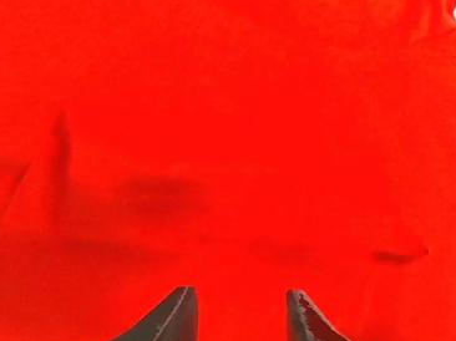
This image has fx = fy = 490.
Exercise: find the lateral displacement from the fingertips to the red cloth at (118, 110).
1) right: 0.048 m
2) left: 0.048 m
2
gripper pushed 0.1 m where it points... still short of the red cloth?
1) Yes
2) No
2
